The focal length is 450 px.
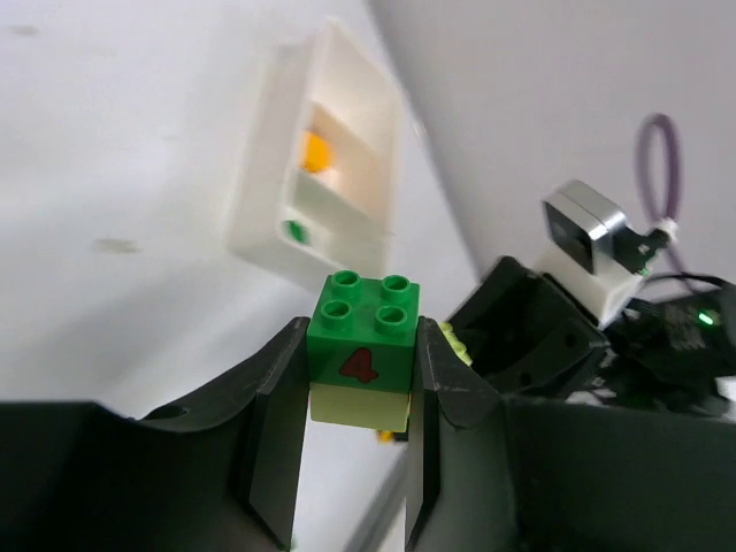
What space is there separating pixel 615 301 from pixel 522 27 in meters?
0.59

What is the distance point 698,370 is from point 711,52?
0.54 metres

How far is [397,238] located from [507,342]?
0.38 meters

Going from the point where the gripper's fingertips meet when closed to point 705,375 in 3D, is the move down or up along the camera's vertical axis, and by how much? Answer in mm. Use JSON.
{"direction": "down", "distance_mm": 41}

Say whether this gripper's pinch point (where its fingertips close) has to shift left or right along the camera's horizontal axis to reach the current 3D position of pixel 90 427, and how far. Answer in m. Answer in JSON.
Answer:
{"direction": "left", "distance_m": 0.018}

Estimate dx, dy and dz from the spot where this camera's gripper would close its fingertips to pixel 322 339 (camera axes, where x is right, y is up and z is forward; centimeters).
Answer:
(-0.7, 0.0, -2.1)

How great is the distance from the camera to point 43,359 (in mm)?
303

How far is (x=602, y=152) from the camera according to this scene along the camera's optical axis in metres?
0.71

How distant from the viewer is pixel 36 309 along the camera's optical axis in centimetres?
30.5

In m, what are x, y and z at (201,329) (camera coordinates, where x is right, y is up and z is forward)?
(-0.146, -0.044, 0.397)

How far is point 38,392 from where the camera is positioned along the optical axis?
0.30 m

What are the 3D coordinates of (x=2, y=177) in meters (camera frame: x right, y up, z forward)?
(-0.247, 0.069, 0.302)

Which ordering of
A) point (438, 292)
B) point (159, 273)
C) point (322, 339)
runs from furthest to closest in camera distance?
point (438, 292), point (159, 273), point (322, 339)

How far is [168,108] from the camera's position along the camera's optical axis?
407 millimetres

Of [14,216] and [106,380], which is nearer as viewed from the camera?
[14,216]

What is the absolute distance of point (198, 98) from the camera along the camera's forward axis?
0.43 meters

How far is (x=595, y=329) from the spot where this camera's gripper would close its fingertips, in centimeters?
16.1

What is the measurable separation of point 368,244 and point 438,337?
382 mm

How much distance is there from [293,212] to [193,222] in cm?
12.3

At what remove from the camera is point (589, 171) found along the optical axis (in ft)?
2.39

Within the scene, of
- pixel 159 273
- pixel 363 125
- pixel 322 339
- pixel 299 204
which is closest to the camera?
pixel 322 339

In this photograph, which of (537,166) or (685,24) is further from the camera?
(537,166)

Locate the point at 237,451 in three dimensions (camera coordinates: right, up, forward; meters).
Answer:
(-0.020, -0.026, 0.068)

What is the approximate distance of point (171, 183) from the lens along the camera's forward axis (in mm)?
398

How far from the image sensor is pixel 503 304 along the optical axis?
28.3 centimetres

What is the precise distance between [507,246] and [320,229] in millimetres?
461
